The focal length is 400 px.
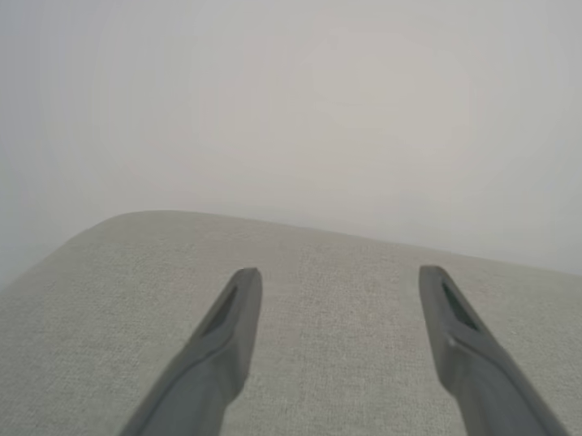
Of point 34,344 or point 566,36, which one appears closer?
point 34,344

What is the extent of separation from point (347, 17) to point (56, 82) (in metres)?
0.460

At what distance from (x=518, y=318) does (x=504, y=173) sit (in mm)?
338

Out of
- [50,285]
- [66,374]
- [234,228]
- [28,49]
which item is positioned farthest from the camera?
[28,49]

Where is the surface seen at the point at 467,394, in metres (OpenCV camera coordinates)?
(0.033, 0.033, 0.068)

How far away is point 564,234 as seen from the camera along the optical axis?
2.058 ft

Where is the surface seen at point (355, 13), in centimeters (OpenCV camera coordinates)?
(9.1, -28.2, 55.1)

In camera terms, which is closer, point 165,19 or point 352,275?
point 352,275

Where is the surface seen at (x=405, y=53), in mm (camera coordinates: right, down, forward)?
(165, -237, 562)

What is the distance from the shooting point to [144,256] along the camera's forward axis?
0.421 metres

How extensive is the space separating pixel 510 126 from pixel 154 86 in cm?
55.1

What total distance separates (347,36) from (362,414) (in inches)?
19.77

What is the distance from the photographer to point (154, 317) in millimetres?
329

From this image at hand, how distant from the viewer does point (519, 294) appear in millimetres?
386

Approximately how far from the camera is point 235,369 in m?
0.082

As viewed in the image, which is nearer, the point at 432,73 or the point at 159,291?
the point at 159,291

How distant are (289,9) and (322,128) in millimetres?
170

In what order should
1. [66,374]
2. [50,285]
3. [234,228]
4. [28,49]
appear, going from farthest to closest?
[28,49] > [234,228] > [50,285] > [66,374]

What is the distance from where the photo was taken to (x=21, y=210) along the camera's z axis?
31.16 inches

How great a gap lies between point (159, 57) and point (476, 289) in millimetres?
553

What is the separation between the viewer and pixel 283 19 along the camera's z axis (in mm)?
572

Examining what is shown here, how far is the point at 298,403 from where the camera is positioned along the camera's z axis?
25.5 cm

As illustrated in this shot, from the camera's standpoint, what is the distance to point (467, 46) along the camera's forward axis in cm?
54.2
